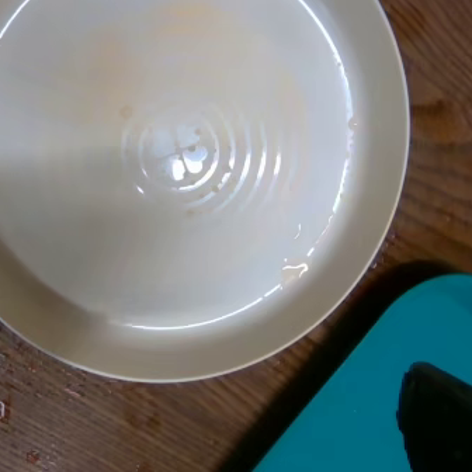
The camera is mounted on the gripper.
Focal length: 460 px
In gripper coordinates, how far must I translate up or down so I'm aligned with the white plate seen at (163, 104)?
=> Up 1.3 inches
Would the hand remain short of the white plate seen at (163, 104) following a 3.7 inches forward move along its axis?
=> Yes
